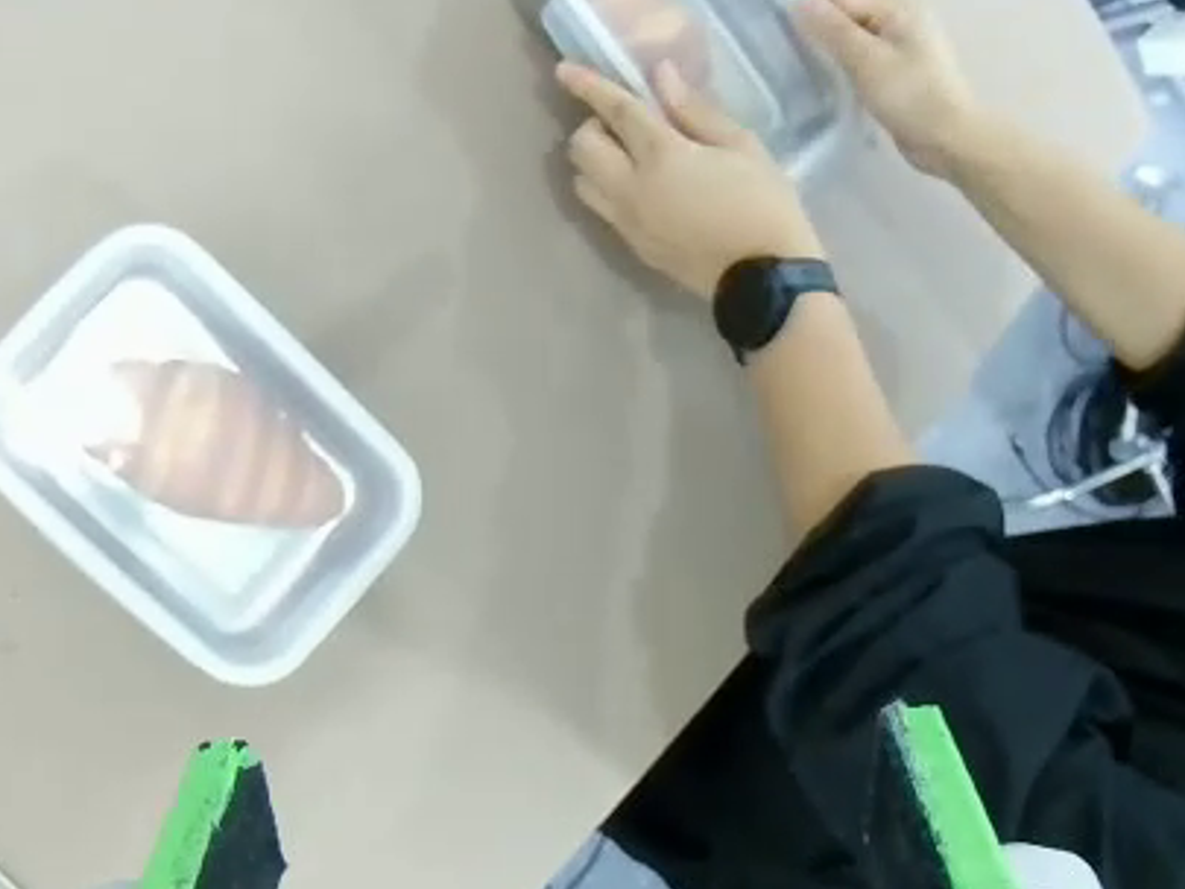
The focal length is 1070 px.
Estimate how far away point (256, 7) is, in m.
0.492
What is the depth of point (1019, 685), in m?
0.410
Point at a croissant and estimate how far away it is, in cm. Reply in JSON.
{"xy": [212, 451], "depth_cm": 45.5}
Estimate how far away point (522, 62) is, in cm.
55.2
